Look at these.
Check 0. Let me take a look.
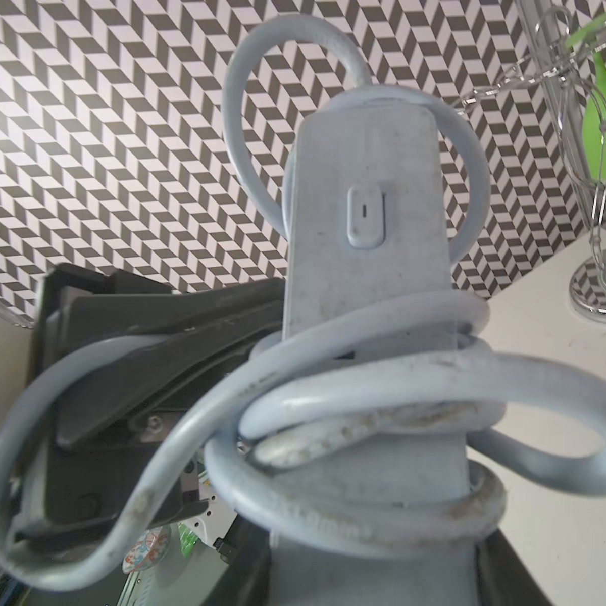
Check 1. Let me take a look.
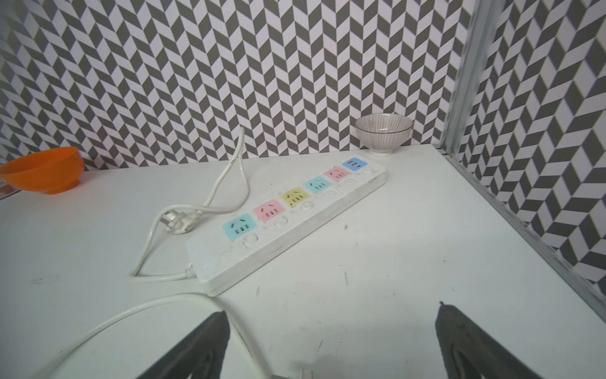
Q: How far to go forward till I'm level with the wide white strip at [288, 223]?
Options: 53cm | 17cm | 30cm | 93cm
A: 17cm
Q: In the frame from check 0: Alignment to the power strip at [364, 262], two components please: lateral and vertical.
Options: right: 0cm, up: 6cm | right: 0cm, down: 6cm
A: right: 0cm, up: 6cm
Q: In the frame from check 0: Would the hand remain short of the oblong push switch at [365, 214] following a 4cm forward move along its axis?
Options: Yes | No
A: No
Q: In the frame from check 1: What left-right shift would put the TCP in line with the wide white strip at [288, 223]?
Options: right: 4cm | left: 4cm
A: left: 4cm
